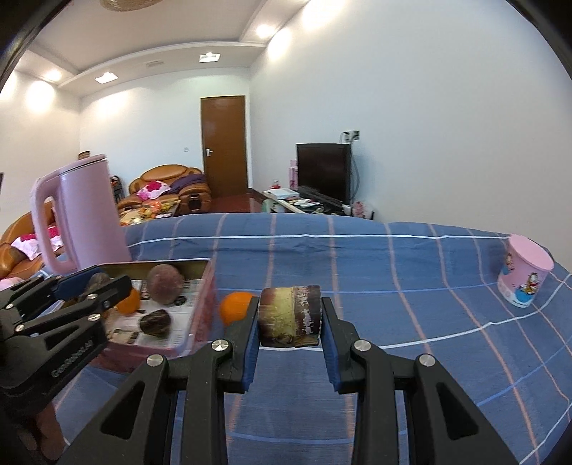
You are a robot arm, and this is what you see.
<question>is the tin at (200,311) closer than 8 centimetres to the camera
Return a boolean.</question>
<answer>false</answer>
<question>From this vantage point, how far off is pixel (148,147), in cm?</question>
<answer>313.4 centimetres</answer>
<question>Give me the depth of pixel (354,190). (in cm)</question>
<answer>160.6 centimetres</answer>
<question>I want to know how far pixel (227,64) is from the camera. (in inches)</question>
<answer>119.4 inches</answer>
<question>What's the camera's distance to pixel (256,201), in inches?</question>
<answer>150.0 inches</answer>
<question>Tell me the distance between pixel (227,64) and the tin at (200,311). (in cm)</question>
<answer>467.2 centimetres</answer>
